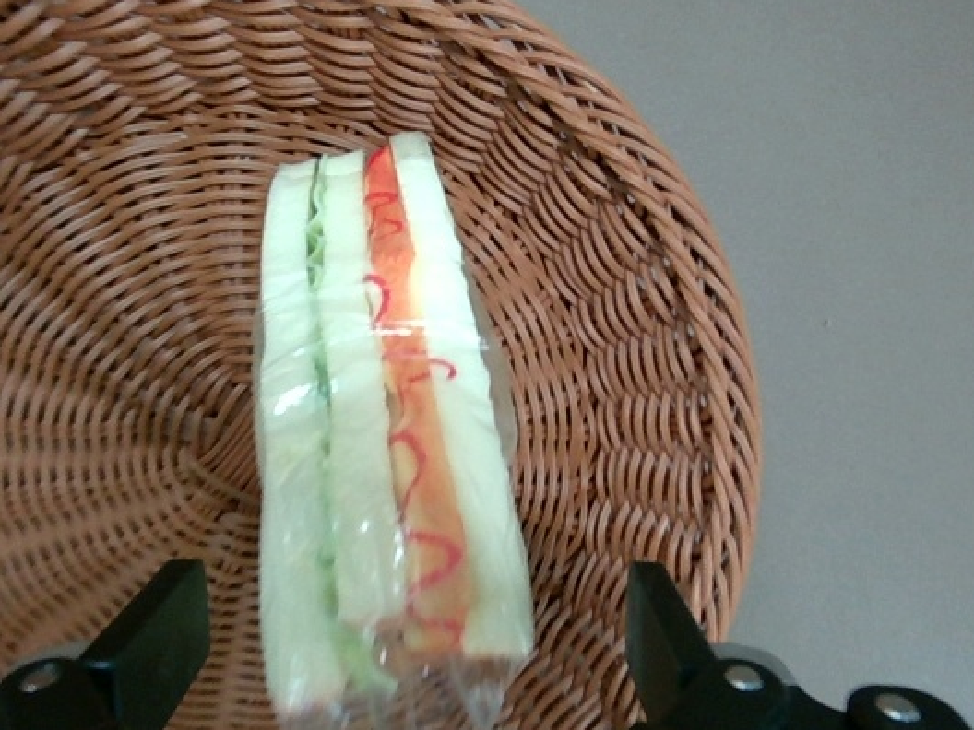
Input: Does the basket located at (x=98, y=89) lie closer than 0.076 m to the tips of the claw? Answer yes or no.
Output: No.
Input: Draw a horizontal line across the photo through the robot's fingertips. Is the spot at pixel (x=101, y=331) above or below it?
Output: Above.
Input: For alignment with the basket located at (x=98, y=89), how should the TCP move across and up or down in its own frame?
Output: Left: 0.098 m / up: 0.119 m.
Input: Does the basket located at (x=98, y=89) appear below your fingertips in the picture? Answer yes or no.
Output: No.
